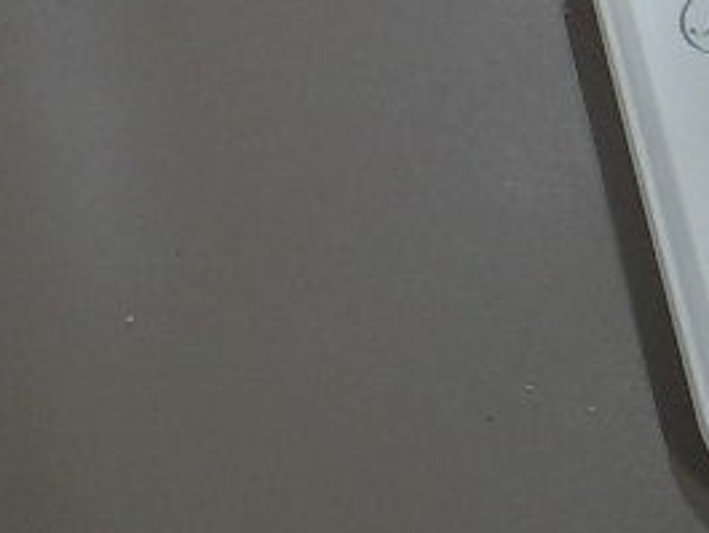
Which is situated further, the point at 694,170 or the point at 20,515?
the point at 694,170

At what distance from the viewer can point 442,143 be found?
37.3 centimetres

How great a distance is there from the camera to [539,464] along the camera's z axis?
0.324 meters

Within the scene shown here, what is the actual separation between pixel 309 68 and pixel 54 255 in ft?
0.318

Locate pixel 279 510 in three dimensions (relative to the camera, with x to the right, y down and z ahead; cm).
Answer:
(-1.9, 6.2, 31.3)

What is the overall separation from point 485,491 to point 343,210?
92 mm

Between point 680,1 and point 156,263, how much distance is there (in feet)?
0.616

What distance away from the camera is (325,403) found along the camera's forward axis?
1.078 ft

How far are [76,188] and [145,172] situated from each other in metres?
0.020

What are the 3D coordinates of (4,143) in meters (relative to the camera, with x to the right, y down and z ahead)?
(-0.100, -0.035, 0.362)

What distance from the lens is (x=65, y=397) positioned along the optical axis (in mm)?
324

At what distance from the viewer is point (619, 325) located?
0.347 metres

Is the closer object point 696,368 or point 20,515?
point 20,515

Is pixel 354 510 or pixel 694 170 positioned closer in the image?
pixel 354 510

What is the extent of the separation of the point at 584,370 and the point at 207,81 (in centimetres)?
14.1

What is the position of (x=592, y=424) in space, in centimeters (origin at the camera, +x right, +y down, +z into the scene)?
(6.4, 4.2, 33.1)

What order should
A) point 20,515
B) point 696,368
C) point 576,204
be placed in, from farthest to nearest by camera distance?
1. point 576,204
2. point 696,368
3. point 20,515

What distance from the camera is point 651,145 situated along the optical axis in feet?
1.227

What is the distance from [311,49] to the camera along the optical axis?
1.269 feet

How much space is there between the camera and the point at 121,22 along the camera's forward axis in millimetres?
387

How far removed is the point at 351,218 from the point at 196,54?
0.238ft

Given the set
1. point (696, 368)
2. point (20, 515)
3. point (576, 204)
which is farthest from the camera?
point (576, 204)

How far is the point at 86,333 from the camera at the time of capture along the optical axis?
13.14 inches
